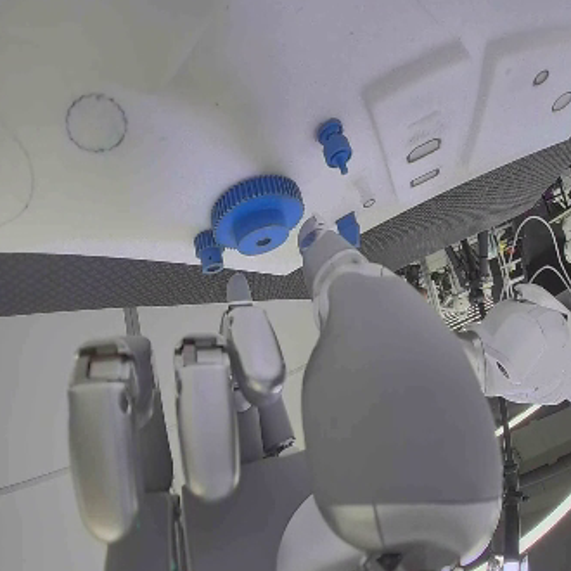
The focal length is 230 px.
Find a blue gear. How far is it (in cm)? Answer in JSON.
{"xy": [253, 217], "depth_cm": 13.3}
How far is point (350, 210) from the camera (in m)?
0.20
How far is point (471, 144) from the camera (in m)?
0.13
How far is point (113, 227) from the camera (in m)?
0.11
